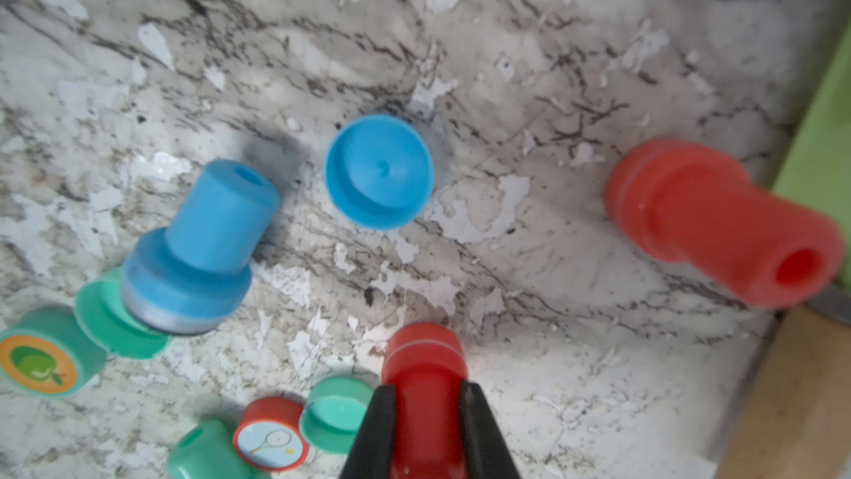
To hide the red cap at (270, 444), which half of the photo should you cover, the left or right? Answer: left
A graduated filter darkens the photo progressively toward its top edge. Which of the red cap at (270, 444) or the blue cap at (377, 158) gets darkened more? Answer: the blue cap
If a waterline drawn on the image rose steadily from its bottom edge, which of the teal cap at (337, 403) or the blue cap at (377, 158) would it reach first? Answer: the teal cap
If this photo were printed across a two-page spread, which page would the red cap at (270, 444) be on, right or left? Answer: left
